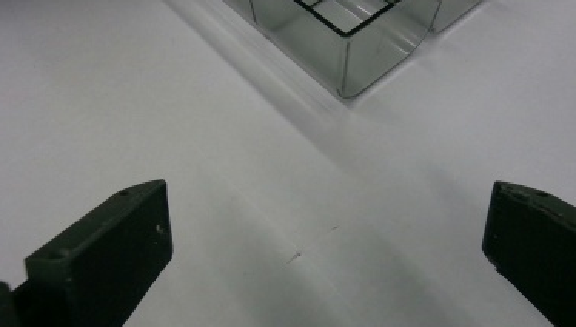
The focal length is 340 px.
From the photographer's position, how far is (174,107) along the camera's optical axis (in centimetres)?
16.6

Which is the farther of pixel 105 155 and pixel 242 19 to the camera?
pixel 242 19

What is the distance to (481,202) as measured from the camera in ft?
0.432

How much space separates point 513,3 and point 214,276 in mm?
205

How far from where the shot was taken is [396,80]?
0.161 m

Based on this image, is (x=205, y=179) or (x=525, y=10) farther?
(x=525, y=10)

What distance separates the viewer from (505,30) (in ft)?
0.560

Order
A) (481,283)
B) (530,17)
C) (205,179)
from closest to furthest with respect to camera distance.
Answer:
(481,283), (205,179), (530,17)

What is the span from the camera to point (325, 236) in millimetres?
131

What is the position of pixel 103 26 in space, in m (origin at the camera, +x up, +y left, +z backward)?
(0.078, 0.105, -0.195)

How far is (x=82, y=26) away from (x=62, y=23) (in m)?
0.014

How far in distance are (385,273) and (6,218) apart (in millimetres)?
160

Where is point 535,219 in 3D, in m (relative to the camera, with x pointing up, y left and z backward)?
(-0.013, -0.056, -0.073)

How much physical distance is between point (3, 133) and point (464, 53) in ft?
0.757

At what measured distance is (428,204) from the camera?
13.3cm

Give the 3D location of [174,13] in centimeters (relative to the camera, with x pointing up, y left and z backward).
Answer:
(8.7, 6.5, -19.6)

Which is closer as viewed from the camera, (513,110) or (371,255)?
(371,255)

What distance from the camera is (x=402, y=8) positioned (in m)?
0.126

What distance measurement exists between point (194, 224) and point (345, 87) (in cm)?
8.6

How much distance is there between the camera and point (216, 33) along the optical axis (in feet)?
0.610

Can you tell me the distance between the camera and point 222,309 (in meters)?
0.122

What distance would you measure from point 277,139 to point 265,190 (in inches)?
0.99

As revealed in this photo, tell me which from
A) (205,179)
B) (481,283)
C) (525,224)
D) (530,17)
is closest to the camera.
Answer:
(525,224)
